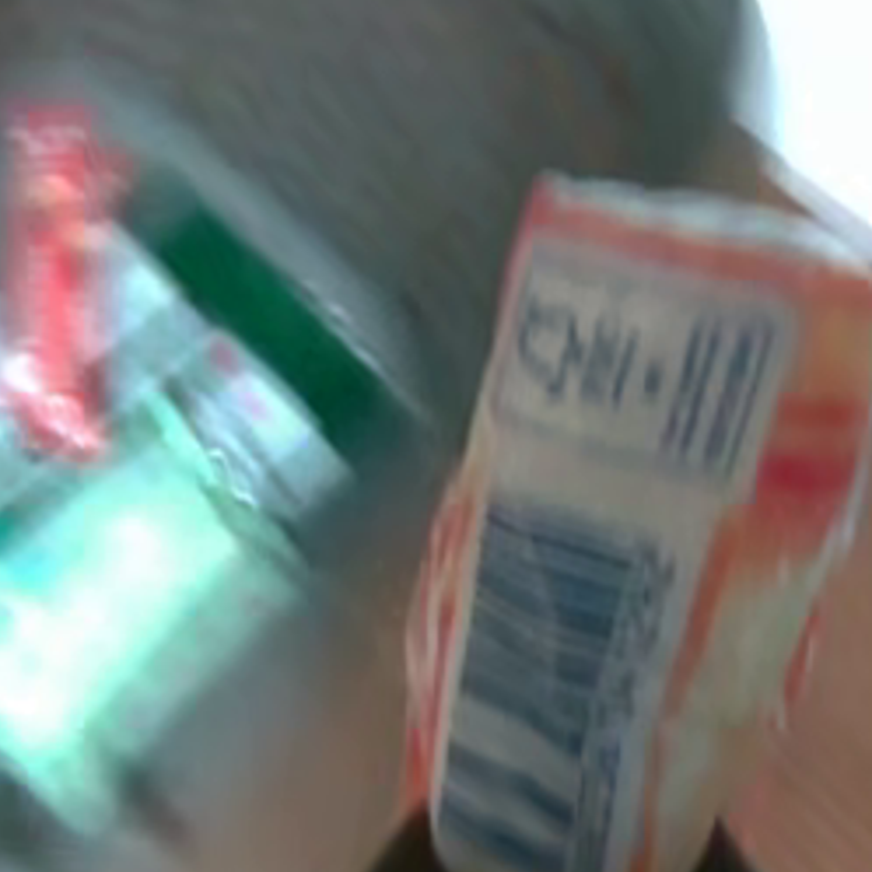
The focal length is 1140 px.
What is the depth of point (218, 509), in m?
0.489
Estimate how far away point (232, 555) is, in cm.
48.8
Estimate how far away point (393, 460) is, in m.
0.517
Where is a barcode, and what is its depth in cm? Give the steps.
Position in the image: (576, 579)
Edges: (504, 866), (584, 521)
Size in pixels = √((584 - 504)² + (866 - 521)²) = 354 px
Real size ≈ 2.5 cm
Depth = focal length × real size / size in pixels = 1140 × 2.5 / 354 = 8.1 cm
